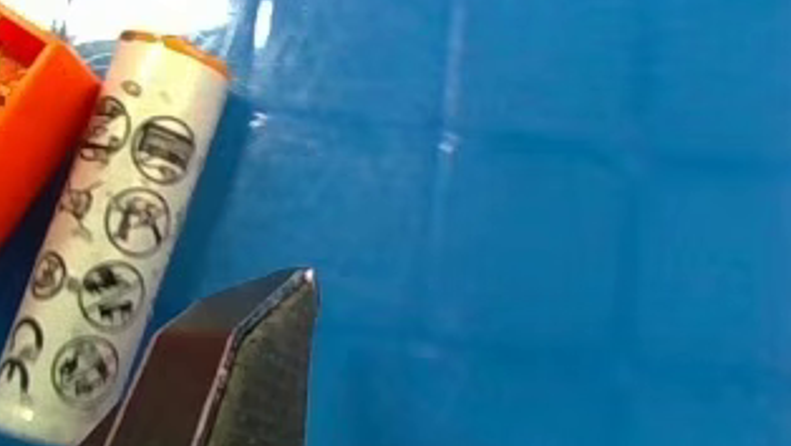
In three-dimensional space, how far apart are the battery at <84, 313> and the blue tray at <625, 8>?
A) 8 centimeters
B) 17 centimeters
A) 8 centimeters
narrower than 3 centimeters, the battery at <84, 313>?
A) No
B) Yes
B) Yes
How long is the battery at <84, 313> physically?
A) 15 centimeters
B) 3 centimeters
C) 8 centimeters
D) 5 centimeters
D) 5 centimeters
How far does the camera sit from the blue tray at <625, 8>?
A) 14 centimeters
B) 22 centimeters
A) 14 centimeters
